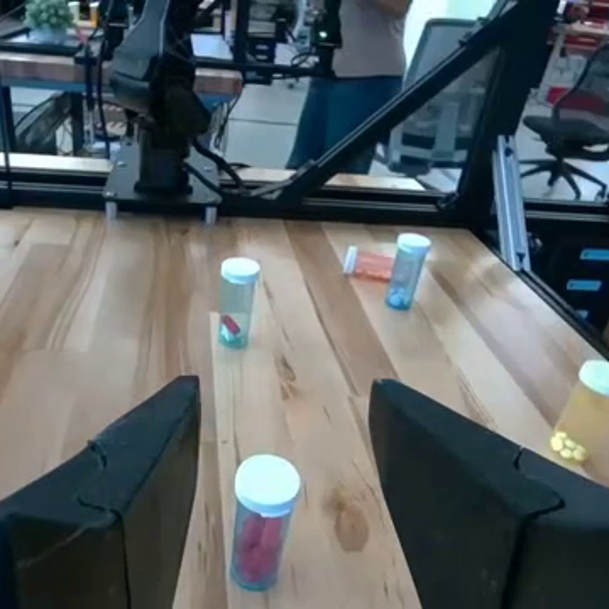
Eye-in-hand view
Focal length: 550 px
> Is the straight-line separation between the red bottle at column 264, row 521 and the gripper's fingertips more than 0.066 meters?
yes
> Should the robot shift its gripper right or left to close the space between the gripper and the teal-and-red bottle at column 239, row 301?
left
> Picture-wise, does getting the teal-and-red bottle at column 239, row 301 to the red bottle at column 264, row 521 require moving it down or up?
down
> The teal-and-red bottle at column 239, row 301 is fixed. To meet it, should the red bottle at column 264, row 521 go farther from the camera or closer to the camera? Reply with one of those two words.
farther
